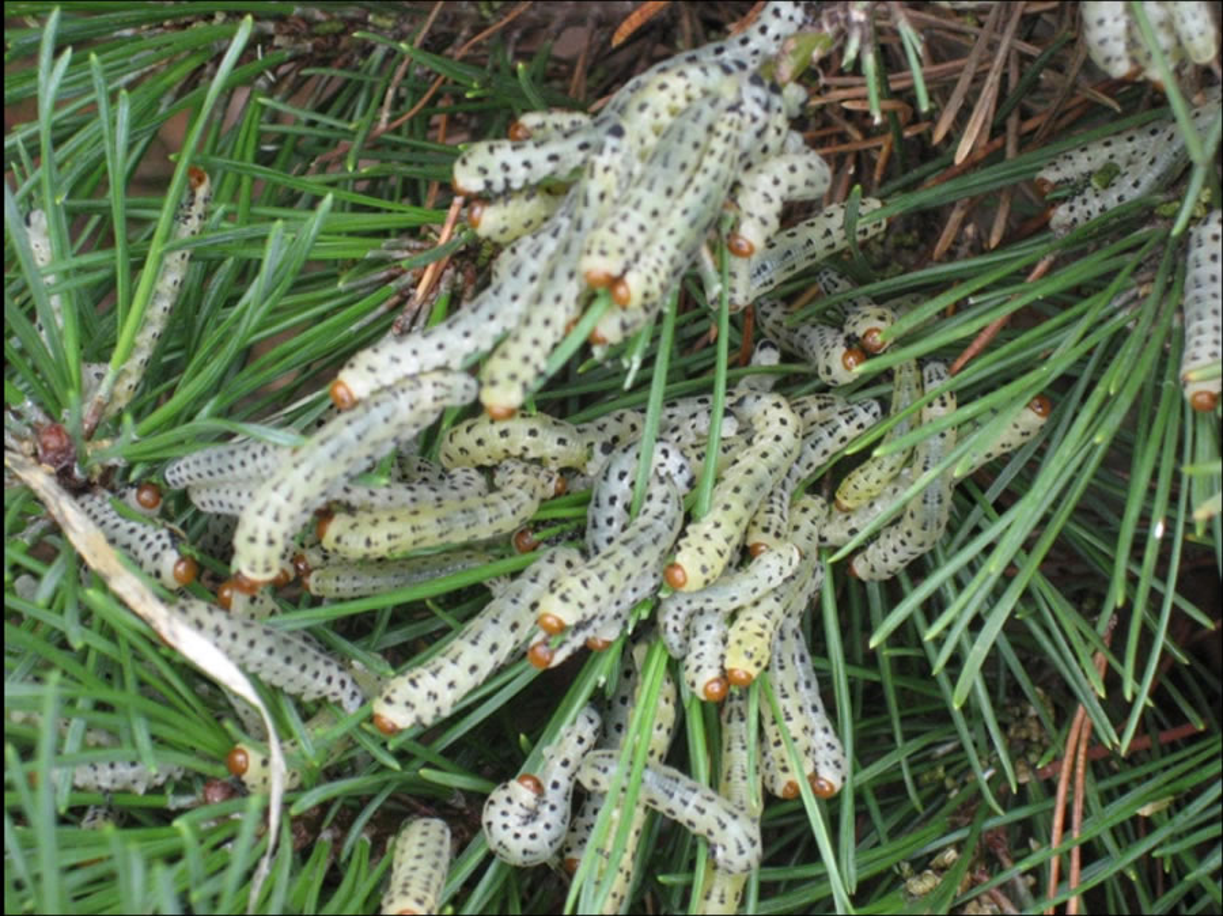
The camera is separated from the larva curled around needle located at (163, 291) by 18.4 centimeters.
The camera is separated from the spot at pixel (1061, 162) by 19.1 centimeters.
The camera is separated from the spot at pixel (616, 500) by 17.7 centimeters.
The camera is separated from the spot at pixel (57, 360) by 17.4 centimeters.
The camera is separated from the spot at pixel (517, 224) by 16.5 centimeters.
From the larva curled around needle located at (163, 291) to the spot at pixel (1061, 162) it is 8.0 centimeters.
